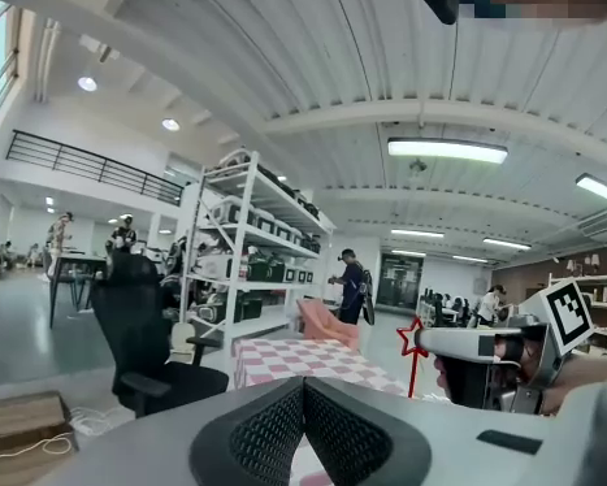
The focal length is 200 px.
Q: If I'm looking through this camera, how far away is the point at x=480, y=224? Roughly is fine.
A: The depth is 3.66m.
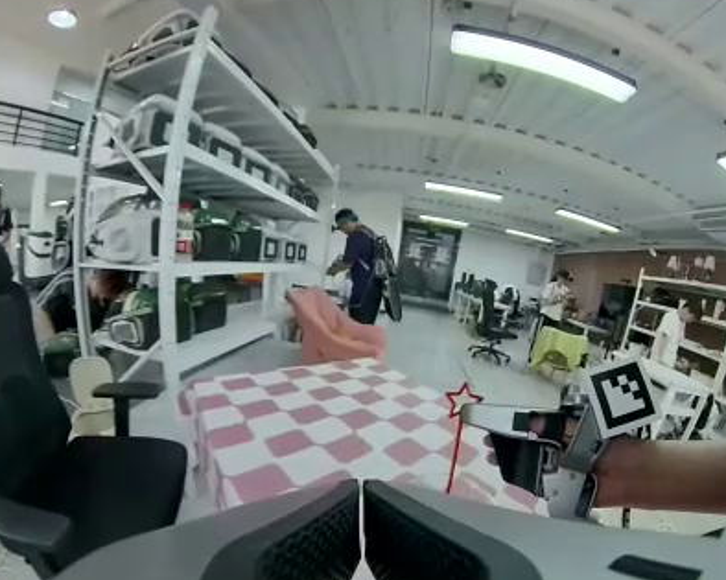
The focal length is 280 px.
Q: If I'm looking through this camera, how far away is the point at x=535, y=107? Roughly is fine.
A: The depth is 2.33m.
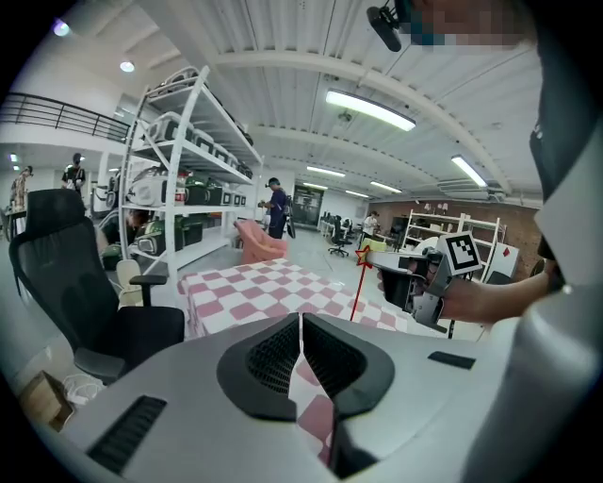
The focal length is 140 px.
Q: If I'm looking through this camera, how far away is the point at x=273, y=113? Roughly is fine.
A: The depth is 2.17m.
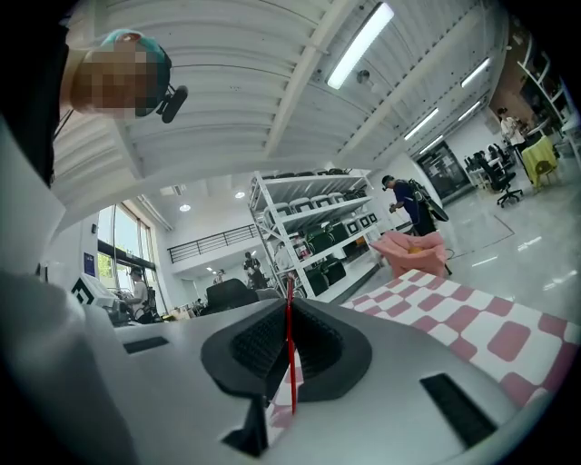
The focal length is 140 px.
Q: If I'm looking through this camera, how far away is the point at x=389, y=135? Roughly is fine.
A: The depth is 2.82m.
